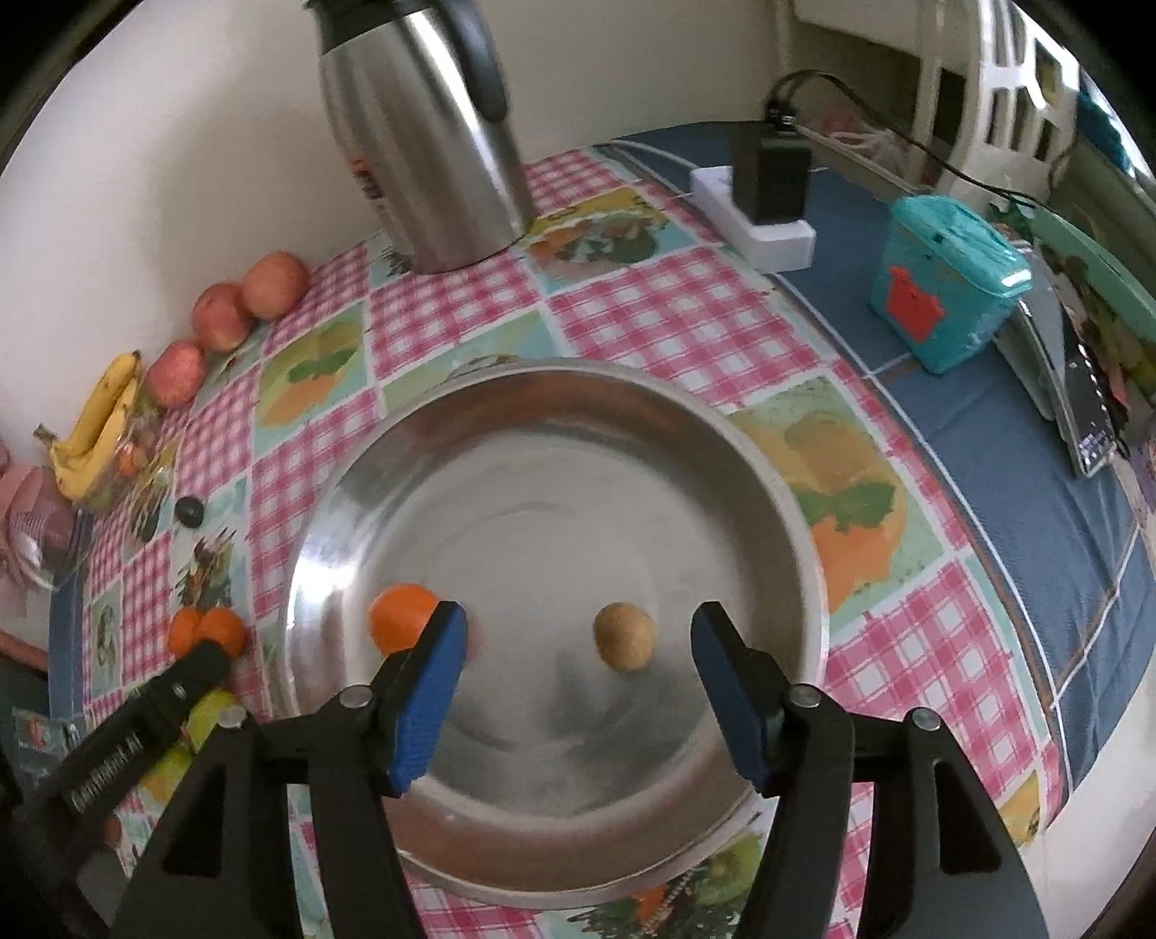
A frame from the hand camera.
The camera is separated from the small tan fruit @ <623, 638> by 16.0 cm.
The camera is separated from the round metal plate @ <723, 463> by 17.3 cm.
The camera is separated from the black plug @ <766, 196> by 20.5 cm.
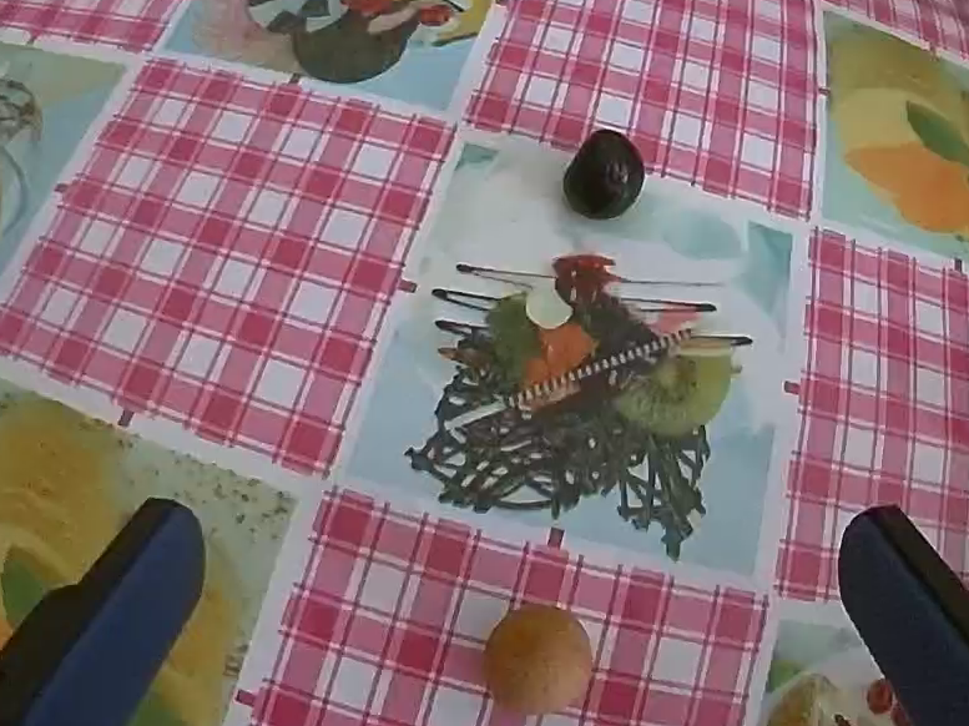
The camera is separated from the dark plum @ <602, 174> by 22.5 cm.
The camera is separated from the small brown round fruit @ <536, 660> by 15.8 cm.
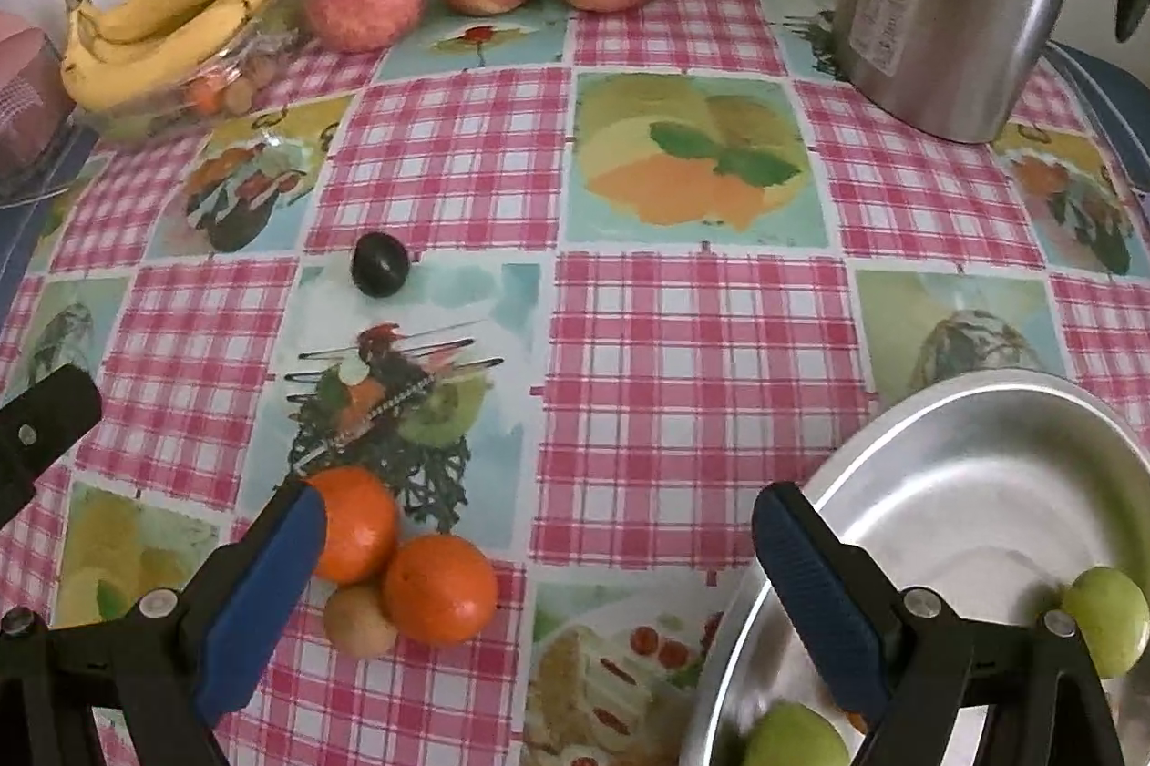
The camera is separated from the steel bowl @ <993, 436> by 15.3 cm.
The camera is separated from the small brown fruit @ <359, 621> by 15.4 cm.
